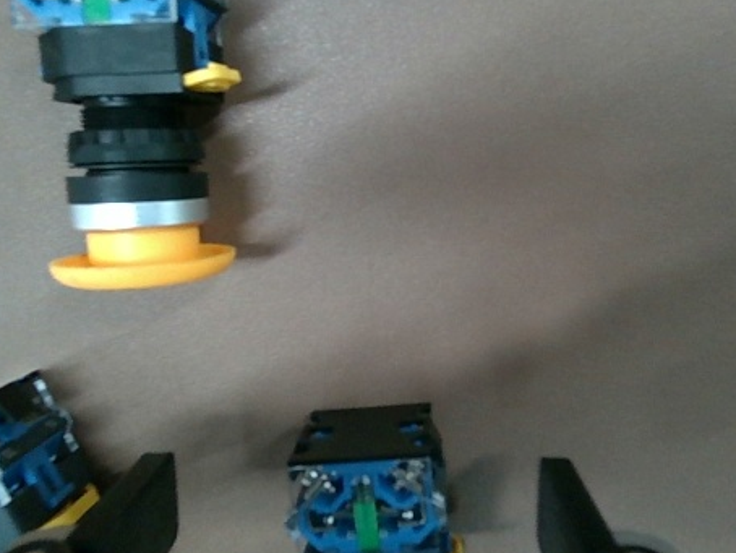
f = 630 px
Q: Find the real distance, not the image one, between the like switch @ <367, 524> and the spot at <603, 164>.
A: Roughly 101 mm
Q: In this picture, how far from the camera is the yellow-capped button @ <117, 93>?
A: Roughly 126 mm
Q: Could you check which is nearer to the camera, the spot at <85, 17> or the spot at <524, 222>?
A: The spot at <85, 17>
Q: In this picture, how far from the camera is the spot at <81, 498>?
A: Roughly 174 mm
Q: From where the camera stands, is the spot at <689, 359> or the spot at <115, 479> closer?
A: The spot at <689, 359>
